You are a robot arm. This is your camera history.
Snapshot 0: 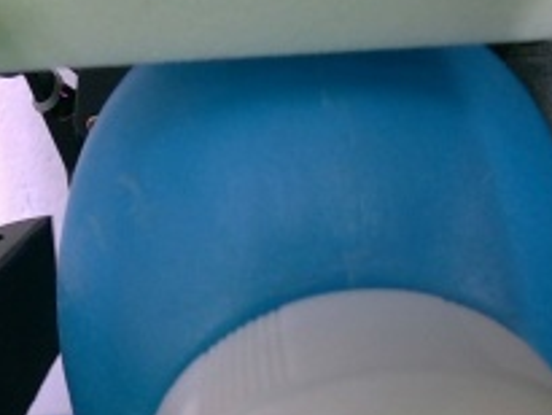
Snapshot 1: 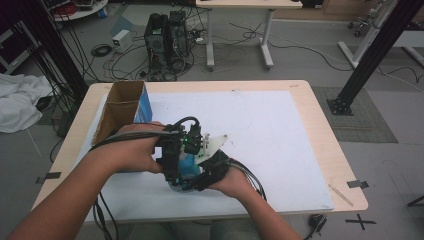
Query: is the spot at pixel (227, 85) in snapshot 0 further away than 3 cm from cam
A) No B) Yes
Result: B)
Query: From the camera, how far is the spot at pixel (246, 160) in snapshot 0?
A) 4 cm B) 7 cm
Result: B)
